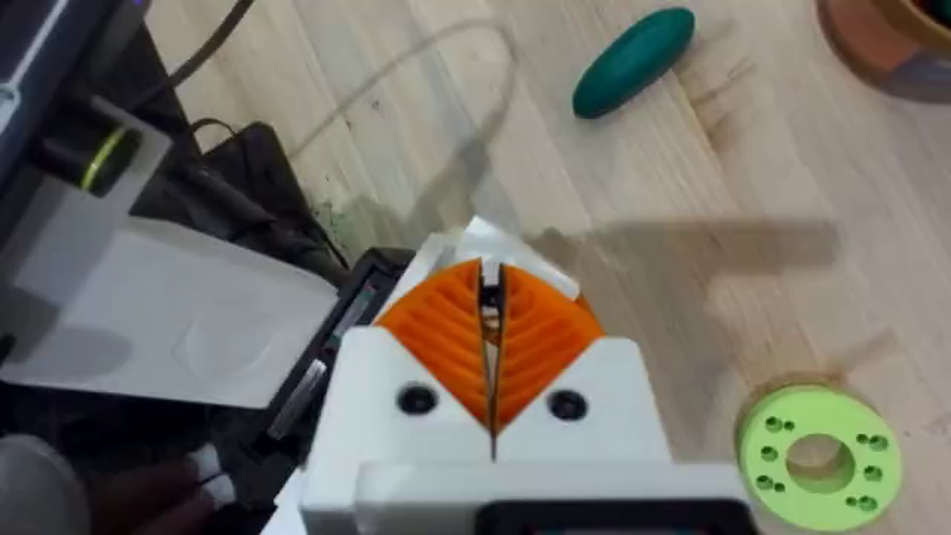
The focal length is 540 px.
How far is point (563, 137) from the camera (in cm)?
38.6
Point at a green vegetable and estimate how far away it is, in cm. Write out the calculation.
Position in the image: (648, 46)
Edge pixels: (614, 41), (651, 82)
Span in the image = √((651 − 614)² + (82 − 41)²) = 55 px
Real span ≈ 3.5 cm
Depth = focal length × real span ÷ span in the image = 540 × 3.5 ÷ 55 = 34.4 cm
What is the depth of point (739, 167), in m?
0.36
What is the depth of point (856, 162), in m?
0.34
